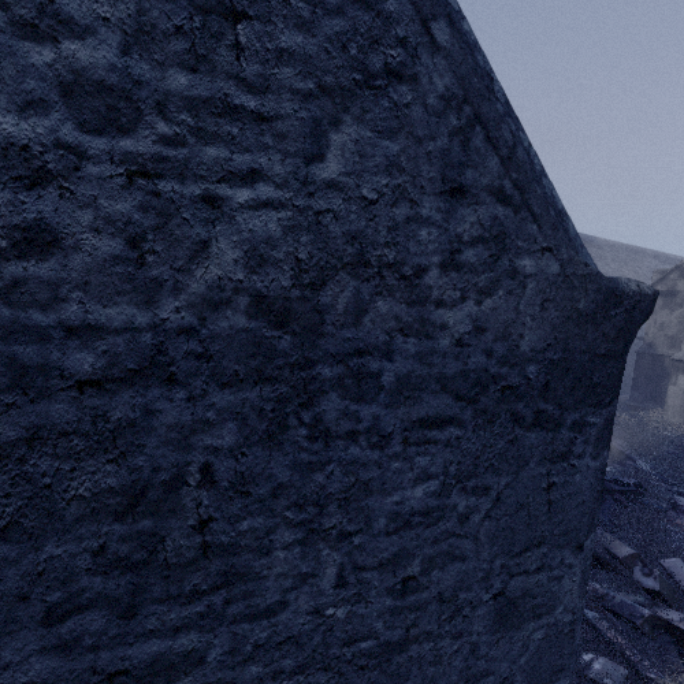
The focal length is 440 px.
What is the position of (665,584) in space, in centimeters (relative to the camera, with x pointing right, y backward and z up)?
(314, -449, -239)

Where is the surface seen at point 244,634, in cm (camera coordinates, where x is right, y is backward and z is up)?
(-42, -180, -125)

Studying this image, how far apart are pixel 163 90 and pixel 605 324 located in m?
2.44

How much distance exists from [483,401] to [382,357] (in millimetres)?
641

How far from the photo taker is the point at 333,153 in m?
1.75

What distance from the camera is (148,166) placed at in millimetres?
1456

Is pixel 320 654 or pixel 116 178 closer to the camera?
pixel 116 178

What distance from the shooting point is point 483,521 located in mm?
2338

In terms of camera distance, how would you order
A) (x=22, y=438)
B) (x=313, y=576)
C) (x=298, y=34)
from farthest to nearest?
(x=313, y=576)
(x=298, y=34)
(x=22, y=438)

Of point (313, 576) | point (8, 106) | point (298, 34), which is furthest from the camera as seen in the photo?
point (313, 576)

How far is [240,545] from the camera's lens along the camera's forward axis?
5.75ft

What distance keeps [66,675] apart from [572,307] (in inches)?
110

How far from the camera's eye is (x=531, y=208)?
7.30ft

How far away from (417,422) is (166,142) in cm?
155

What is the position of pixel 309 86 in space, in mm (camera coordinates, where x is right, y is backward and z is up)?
(-128, -1680, 955)

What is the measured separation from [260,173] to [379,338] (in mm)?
827

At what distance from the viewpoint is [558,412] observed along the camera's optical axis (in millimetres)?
2483

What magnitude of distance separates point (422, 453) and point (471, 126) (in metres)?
1.49

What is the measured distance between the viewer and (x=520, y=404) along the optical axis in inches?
92.6

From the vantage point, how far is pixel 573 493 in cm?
261

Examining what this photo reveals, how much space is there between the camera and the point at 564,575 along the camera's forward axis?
2.62 m

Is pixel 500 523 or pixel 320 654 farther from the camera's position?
pixel 500 523

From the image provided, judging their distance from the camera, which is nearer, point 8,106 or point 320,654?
point 8,106
